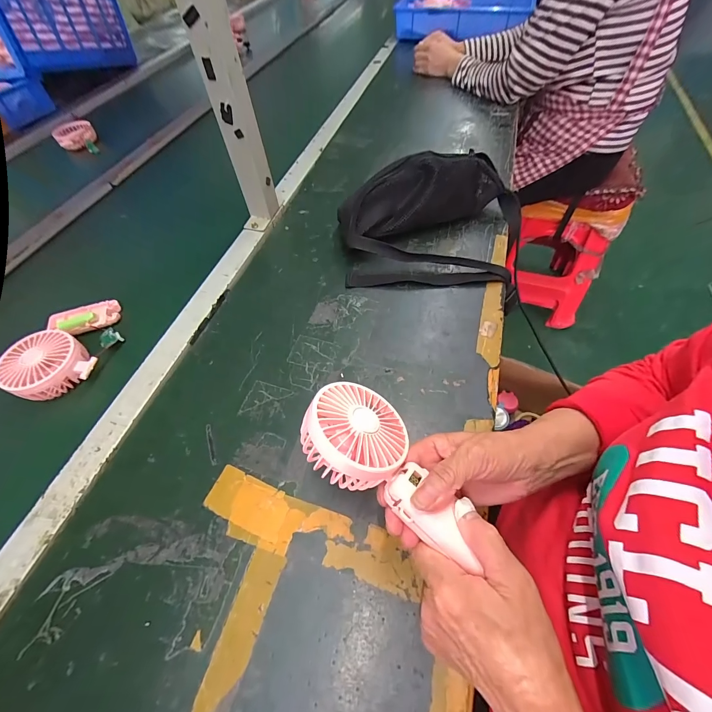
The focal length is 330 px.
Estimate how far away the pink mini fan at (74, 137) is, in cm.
75.3
